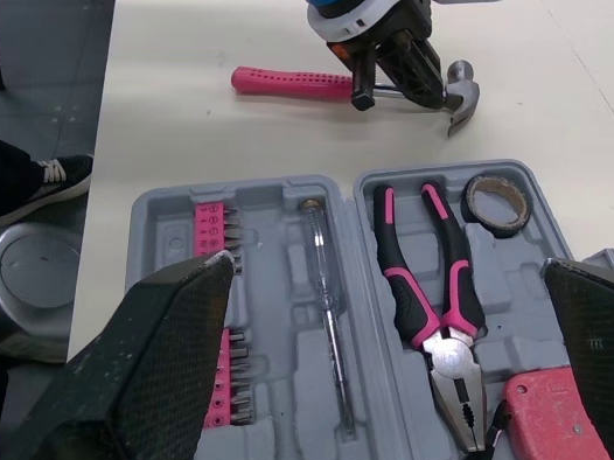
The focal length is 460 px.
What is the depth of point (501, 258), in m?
0.270
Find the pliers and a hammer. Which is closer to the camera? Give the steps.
Pliers: at (445, 339), depth ≈ 23.6 cm
Hammer: at (248, 81), depth ≈ 33.1 cm
Comparison: 23.6 < 33.1
Closer: pliers
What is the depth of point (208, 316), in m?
0.086
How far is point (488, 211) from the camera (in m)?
0.286
